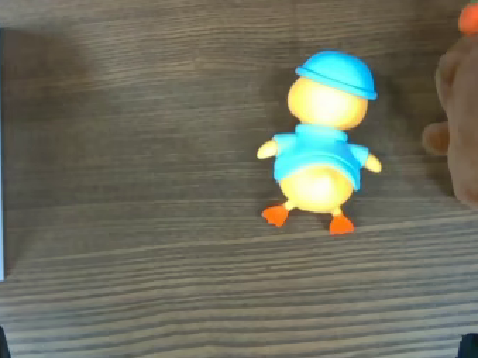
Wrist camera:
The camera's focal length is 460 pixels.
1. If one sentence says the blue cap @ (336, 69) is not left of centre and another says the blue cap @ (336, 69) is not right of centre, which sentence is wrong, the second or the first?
the second
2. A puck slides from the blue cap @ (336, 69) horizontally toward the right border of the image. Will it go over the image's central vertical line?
no
